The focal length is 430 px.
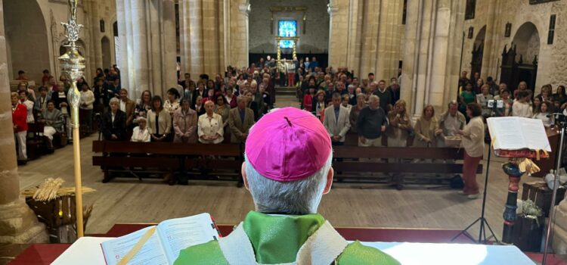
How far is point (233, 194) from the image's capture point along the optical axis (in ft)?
24.8

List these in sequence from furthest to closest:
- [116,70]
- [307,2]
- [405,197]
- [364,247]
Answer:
1. [307,2]
2. [116,70]
3. [405,197]
4. [364,247]

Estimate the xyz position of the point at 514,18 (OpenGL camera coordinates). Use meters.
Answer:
(9.55, 4.70, -17.58)

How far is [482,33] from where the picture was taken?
20.4m

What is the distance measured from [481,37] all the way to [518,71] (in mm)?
3758

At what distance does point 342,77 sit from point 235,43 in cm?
1251

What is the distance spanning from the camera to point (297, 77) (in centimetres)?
2488

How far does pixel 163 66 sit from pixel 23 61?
998 cm

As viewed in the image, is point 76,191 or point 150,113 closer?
point 76,191

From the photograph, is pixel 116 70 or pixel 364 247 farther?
pixel 116 70

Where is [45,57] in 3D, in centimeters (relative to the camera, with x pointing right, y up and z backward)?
(-949, 300, -1697)

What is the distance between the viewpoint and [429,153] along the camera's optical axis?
7996mm

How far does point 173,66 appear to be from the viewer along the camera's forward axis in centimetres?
1058

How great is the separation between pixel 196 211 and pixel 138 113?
3.59 m

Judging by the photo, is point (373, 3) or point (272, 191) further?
point (373, 3)

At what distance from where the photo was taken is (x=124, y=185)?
800 centimetres

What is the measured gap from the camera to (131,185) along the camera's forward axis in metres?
8.01

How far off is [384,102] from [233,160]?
5353 mm

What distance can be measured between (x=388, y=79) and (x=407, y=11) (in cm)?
564

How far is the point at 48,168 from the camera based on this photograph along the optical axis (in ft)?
29.9

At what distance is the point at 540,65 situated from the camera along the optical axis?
1564 centimetres

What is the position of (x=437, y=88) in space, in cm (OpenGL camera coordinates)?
(370, 104, -1022)

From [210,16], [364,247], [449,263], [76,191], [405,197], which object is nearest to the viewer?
[364,247]
